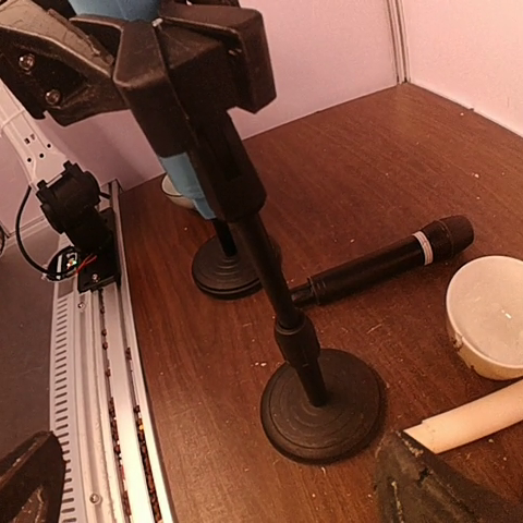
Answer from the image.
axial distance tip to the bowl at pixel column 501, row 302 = 17 cm
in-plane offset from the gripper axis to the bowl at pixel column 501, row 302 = 27 cm to the right, then 6 cm down
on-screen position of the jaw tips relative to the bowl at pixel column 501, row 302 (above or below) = below
